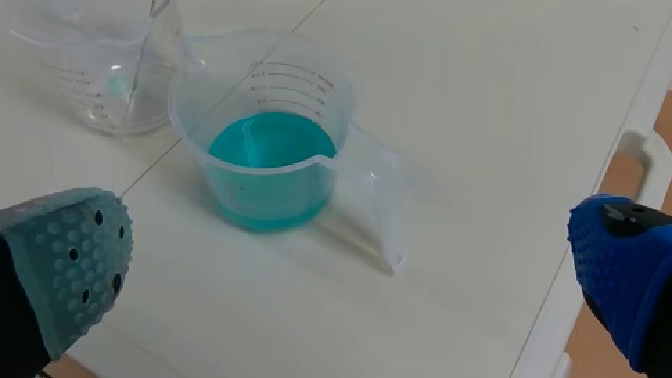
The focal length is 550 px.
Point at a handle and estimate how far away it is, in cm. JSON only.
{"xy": [649, 148], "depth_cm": 41.8}
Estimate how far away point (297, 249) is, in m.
0.332
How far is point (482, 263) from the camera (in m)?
0.342
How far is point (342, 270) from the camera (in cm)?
32.8
